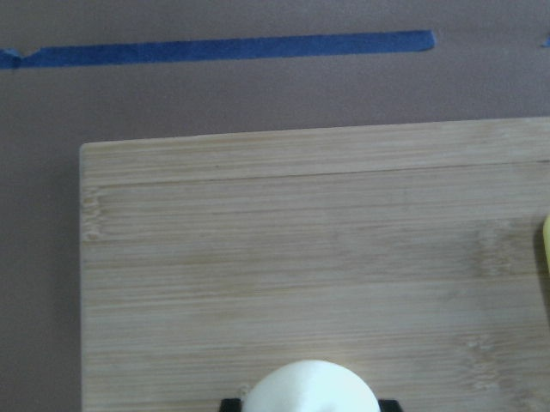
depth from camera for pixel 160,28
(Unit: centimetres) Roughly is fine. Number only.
19
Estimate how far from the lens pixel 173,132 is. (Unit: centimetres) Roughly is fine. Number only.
18
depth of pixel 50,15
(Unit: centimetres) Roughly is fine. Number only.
19
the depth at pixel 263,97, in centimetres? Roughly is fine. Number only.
19
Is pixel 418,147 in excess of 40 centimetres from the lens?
No
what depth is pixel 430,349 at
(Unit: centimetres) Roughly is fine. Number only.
16
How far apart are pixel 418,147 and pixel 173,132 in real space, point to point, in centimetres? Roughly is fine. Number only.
11
